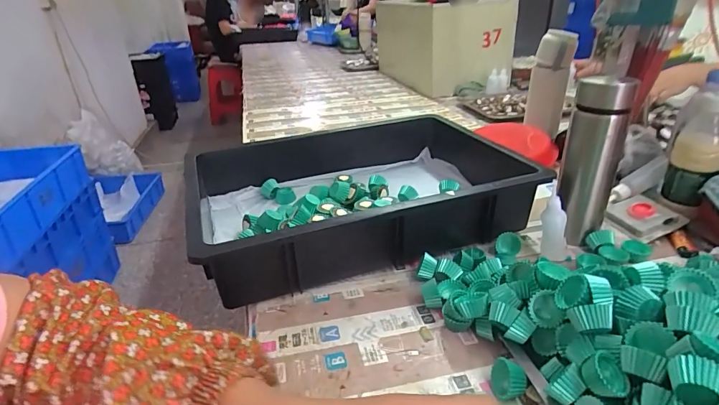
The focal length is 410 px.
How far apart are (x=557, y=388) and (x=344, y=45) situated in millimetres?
2671

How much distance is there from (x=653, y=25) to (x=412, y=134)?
38.4 cm

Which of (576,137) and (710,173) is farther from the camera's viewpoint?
(710,173)

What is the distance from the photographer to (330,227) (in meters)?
0.425

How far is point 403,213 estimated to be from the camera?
1.483ft

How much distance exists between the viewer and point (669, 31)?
598 millimetres

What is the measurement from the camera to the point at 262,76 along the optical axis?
201.2 cm

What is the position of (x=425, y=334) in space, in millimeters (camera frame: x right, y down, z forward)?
(67, 134, 419)

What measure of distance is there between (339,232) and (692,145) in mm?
508

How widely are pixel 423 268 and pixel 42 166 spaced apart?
5.918 feet

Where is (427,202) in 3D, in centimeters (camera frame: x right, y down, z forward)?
(7.6, 0.0, 46.2)

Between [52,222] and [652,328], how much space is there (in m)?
1.685

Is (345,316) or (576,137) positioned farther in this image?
(576,137)

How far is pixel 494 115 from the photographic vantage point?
113.7 cm

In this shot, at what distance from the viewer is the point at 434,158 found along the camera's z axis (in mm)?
780

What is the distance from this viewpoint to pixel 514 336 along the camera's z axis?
1.228ft

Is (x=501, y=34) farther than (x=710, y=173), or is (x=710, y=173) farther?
(x=501, y=34)

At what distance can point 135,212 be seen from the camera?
7.868 ft

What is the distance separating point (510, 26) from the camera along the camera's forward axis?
4.502ft

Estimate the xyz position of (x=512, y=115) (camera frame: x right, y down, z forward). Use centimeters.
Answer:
(41.6, -23.7, 111.8)

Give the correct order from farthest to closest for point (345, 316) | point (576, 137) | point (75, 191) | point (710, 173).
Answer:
point (75, 191) > point (710, 173) > point (576, 137) > point (345, 316)

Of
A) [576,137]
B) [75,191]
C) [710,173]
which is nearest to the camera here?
[576,137]

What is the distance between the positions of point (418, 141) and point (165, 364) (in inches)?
23.56
